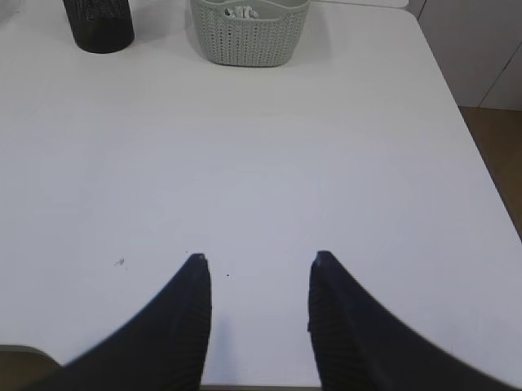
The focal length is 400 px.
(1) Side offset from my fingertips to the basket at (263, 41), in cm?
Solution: 1.5 to the right
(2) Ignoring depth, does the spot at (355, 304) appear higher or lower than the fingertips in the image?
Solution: lower
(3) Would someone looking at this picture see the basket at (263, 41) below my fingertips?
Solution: no
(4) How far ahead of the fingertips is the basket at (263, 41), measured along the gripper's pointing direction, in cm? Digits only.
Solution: 43.7
